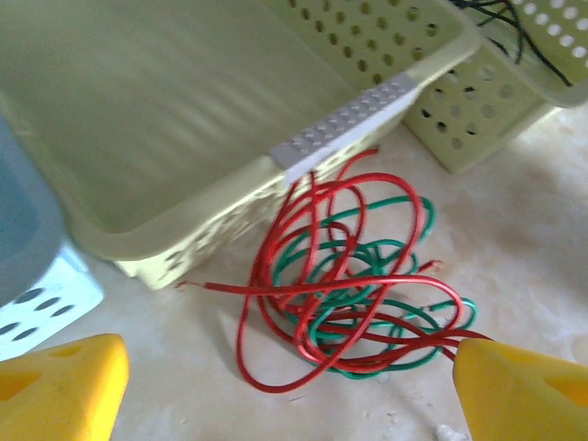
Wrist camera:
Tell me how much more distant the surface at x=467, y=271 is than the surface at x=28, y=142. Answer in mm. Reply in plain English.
The depth gap between the surface at x=28, y=142 and the farther surface at x=467, y=271 is 108 mm.
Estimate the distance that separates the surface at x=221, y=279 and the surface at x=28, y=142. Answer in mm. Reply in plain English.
The surface at x=221, y=279 and the surface at x=28, y=142 sit about 105 mm from each other.
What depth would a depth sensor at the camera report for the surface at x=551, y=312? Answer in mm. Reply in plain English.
The distance from the camera to the surface at x=551, y=312 is 219 mm.
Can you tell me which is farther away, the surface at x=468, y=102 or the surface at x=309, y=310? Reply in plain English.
In terms of distance to the camera, between the surface at x=468, y=102 and the surface at x=309, y=310 the larger belongs to the surface at x=468, y=102.
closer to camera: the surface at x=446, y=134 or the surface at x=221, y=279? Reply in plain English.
Between the surface at x=446, y=134 and the surface at x=221, y=279, the one closer to the camera is the surface at x=221, y=279.
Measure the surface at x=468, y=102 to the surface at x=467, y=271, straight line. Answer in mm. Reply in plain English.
Measured point to point, the surface at x=468, y=102 and the surface at x=467, y=271 are 101 mm apart.
